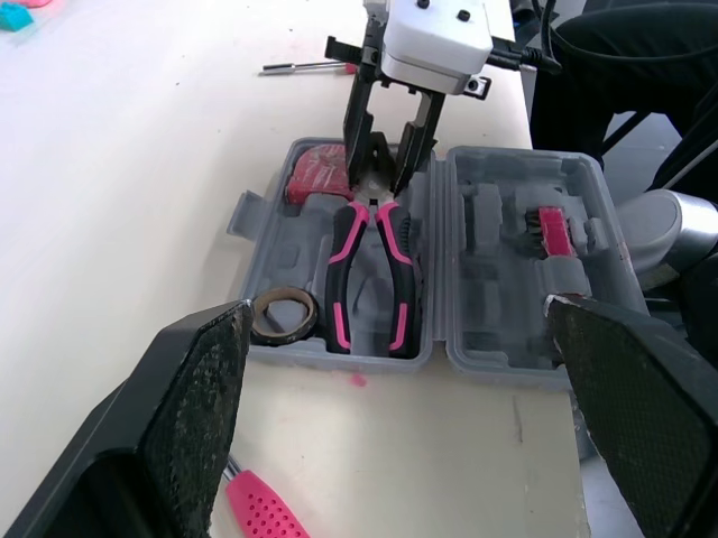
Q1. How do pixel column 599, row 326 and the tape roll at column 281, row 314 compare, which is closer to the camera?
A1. The nearer to the camera, of pixel column 599, row 326 and the tape roll at column 281, row 314, is pixel column 599, row 326.

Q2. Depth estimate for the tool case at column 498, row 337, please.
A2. The tool case at column 498, row 337 lies at roughly 25.8 cm from the camera.

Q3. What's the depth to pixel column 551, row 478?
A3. In camera coordinates, pixel column 551, row 478 has a depth of 21.9 cm.

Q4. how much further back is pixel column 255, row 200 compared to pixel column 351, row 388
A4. The front-to-back separation from pixel column 351, row 388 back to pixel column 255, row 200 is 6.6 cm.

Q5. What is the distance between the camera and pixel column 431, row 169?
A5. In camera coordinates, pixel column 431, row 169 has a depth of 33.4 cm.

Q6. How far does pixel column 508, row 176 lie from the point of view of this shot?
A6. Relative to the camera, pixel column 508, row 176 sits at a depth of 34.6 cm.

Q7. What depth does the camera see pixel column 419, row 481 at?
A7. Pixel column 419, row 481 is at a depth of 22.0 cm.

